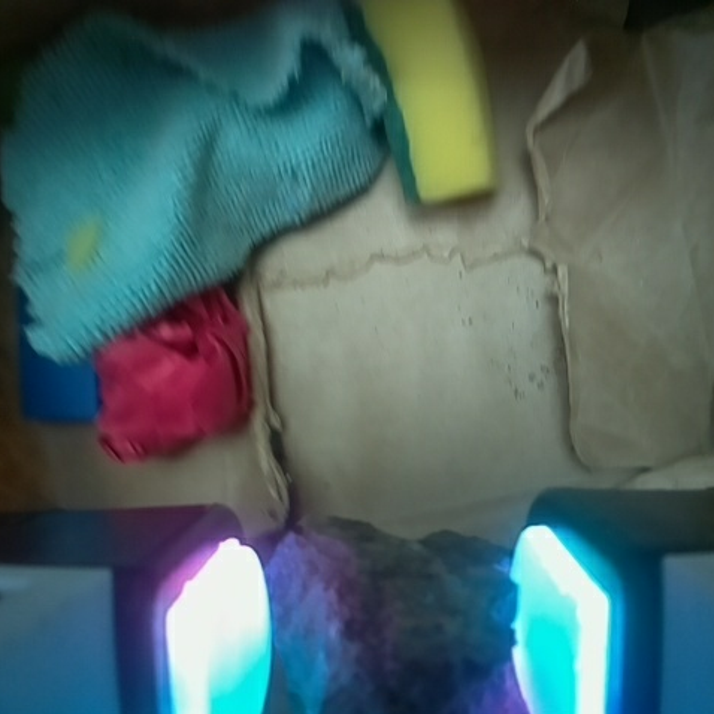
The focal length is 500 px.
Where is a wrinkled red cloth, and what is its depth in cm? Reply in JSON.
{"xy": [175, 374], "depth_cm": 13.4}
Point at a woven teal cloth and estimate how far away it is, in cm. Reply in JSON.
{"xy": [181, 166], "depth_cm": 12.9}
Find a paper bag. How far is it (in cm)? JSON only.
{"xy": [652, 299], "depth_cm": 16.5}
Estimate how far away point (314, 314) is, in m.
0.173
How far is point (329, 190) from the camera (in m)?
0.153
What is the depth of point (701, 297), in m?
0.163
